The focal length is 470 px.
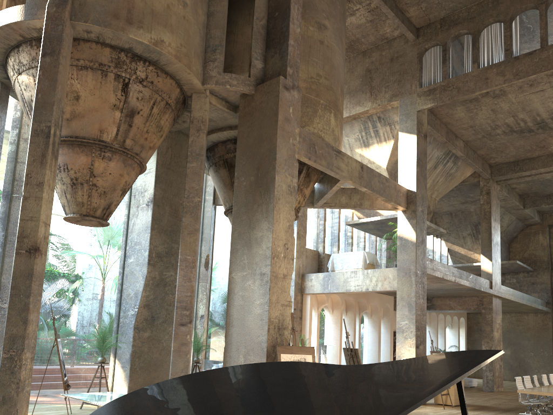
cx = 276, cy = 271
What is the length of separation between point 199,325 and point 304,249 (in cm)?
530

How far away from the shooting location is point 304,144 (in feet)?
35.0

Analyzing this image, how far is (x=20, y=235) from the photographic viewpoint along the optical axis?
6.71 metres

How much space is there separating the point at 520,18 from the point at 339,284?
11849mm

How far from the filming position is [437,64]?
577 inches

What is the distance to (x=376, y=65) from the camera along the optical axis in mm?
15820

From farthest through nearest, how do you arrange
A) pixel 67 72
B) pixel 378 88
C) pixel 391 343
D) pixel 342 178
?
1. pixel 391 343
2. pixel 378 88
3. pixel 342 178
4. pixel 67 72

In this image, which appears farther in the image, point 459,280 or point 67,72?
point 459,280

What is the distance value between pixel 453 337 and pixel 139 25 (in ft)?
79.6

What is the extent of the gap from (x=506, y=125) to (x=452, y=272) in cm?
539

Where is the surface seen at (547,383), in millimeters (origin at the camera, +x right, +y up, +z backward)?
(7747, -3192, -13575)

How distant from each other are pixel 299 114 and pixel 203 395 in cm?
828

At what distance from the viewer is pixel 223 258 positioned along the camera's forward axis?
58.4m

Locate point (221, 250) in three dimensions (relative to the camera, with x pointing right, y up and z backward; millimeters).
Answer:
(-6702, 2572, -57459)

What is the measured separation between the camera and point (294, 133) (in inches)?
354

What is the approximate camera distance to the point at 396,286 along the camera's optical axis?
14638 millimetres

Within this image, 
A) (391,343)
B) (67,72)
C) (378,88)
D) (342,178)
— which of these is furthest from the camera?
(391,343)

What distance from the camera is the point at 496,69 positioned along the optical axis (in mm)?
13084

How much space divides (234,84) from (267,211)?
2.62 meters

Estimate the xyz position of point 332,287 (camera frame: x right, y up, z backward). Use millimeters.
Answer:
(1912, -530, -16238)

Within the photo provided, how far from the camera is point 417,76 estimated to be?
1472 cm

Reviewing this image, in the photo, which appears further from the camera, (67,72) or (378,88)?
(378,88)

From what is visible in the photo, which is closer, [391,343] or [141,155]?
[141,155]
